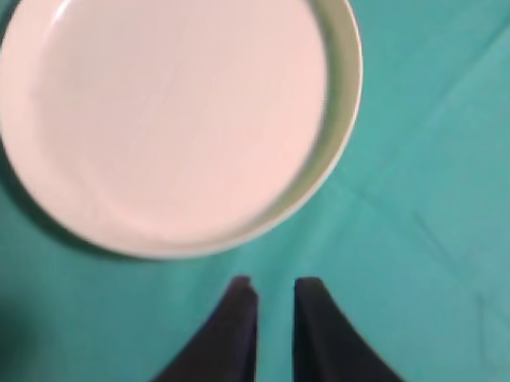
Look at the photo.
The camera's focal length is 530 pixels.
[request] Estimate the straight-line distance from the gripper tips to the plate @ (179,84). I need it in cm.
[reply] 20.3 cm
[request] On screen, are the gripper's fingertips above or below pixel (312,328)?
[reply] above
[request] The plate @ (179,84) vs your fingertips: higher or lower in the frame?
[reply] higher
